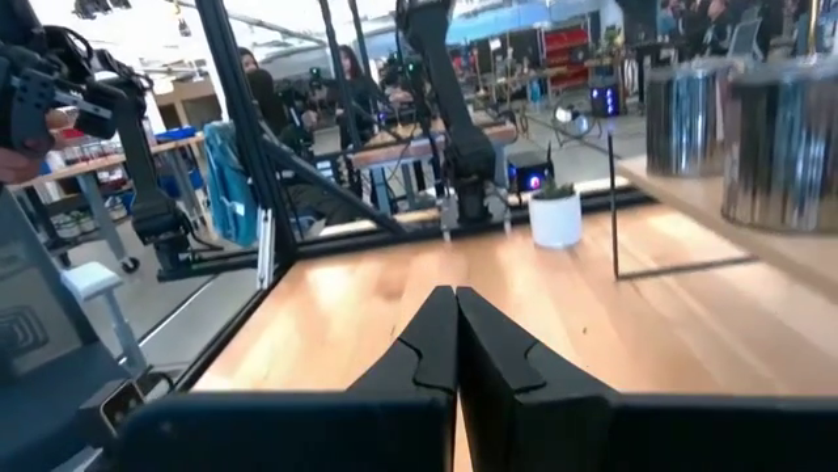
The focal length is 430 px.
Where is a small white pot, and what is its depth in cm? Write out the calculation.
Location: (554, 214)
Edge pixels: (530, 225), (581, 219)
Size in the image = √((581 - 530)² + (225 - 219)²) = 51 px
Real size ≈ 7.3 cm
Depth = focal length · real size / size in the image = 430 · 7.3 / 51 = 61.5 cm
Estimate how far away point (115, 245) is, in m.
3.641
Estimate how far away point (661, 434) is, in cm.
3.4
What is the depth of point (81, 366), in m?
1.169
